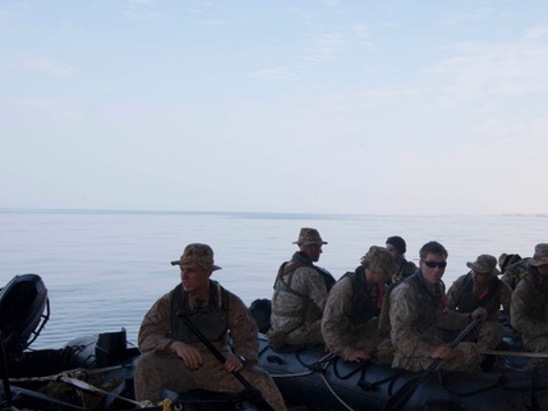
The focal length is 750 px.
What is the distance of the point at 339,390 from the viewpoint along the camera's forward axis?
6388 mm

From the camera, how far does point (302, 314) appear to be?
24.7 ft

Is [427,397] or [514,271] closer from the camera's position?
[427,397]

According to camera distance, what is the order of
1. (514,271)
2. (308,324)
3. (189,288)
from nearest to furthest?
1. (189,288)
2. (308,324)
3. (514,271)

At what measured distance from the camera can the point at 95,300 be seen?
19901 millimetres

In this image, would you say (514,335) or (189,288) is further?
(514,335)

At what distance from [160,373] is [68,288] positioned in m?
17.7

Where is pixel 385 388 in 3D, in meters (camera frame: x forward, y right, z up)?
(5.84, 0.89, -1.47)

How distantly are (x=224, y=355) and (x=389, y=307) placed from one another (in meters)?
1.69

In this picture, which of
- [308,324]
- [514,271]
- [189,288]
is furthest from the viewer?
[514,271]

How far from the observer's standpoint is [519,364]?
21.4ft

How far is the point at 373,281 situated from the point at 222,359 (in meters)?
2.00

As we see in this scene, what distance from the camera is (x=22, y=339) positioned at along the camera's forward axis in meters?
7.13

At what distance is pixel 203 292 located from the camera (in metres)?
5.41

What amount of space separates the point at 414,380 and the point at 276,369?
6.81 ft

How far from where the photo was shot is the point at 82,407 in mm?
5904

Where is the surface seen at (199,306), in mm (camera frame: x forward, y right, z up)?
(5418, -512, -728)

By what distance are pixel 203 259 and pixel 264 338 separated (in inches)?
116

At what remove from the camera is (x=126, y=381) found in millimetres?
6094

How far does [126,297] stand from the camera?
66.6 feet

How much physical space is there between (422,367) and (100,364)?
305 cm

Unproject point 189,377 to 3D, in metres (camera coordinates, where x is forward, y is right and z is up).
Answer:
(5.41, -0.58, -1.23)

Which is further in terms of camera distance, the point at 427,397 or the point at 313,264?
the point at 313,264
